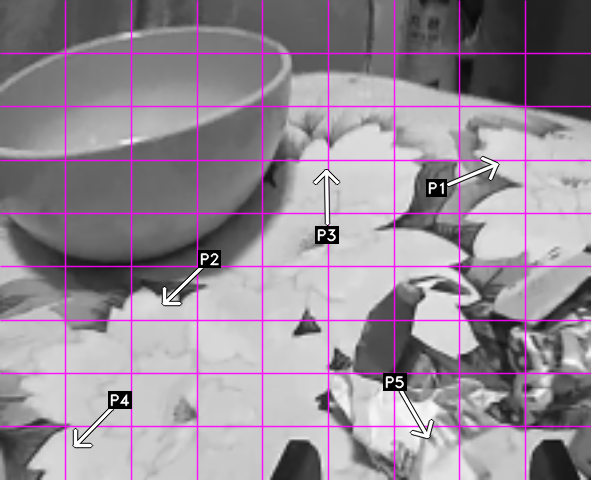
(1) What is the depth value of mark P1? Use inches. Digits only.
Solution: 9.0
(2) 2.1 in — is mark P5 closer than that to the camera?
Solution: No.
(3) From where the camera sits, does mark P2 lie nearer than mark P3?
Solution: Yes.
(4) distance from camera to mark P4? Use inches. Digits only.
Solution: 5.6
